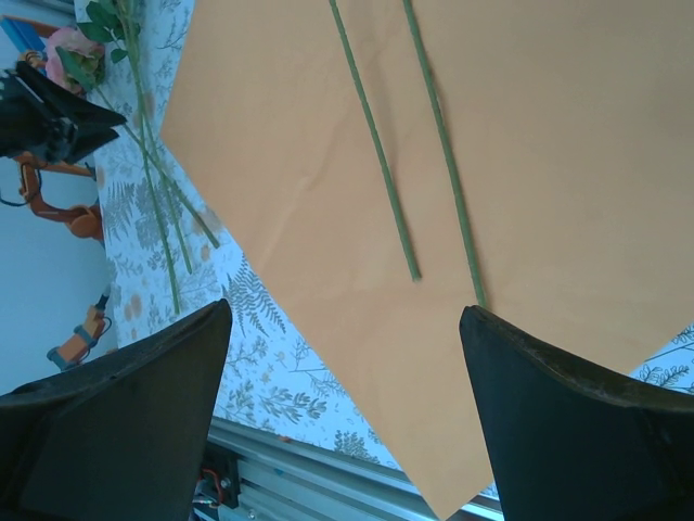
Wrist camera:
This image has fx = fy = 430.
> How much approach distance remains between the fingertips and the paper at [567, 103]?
Around 14.9 cm forward.
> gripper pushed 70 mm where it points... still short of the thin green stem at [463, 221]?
yes
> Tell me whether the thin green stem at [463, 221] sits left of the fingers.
no
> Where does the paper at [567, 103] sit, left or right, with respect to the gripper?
Right, I think.
